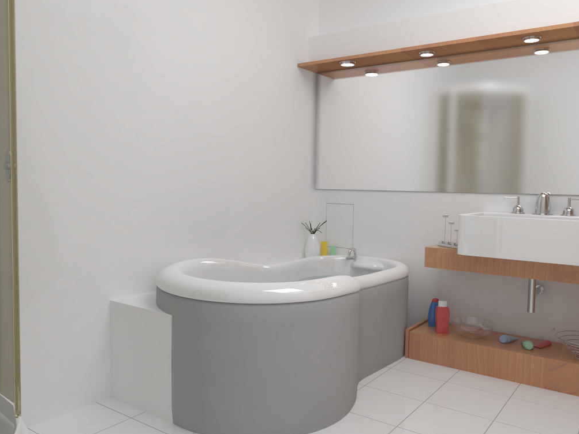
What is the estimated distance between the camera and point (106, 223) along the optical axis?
249 cm

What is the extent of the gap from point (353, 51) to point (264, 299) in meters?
2.18

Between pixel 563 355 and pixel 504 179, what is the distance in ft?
3.51

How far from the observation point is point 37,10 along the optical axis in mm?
2163

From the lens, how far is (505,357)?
286 centimetres

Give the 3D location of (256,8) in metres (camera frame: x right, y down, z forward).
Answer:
(-0.22, -1.34, 3.30)

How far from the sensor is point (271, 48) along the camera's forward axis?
11.3 feet

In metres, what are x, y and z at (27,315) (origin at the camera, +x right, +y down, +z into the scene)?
(-1.12, 0.42, 2.20)

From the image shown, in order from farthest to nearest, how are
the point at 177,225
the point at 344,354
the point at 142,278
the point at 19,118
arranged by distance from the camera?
the point at 177,225 → the point at 142,278 → the point at 344,354 → the point at 19,118

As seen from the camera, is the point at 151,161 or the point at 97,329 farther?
the point at 151,161

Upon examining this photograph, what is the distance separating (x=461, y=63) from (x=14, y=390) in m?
3.00

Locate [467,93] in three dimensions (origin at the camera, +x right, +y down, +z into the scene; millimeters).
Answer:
(1139, -787, 3266)

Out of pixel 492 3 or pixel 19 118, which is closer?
pixel 19 118

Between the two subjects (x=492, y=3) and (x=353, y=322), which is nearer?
(x=353, y=322)

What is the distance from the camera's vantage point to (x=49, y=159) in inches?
88.2

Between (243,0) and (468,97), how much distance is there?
1552 mm

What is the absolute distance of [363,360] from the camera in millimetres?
2844

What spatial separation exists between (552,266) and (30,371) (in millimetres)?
2590

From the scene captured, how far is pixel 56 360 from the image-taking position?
2.32m

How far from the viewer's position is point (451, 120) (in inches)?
131

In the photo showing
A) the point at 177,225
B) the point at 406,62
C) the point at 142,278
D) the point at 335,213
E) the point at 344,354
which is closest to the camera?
the point at 344,354

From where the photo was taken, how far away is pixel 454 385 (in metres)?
2.78

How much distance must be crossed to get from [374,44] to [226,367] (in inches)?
94.9
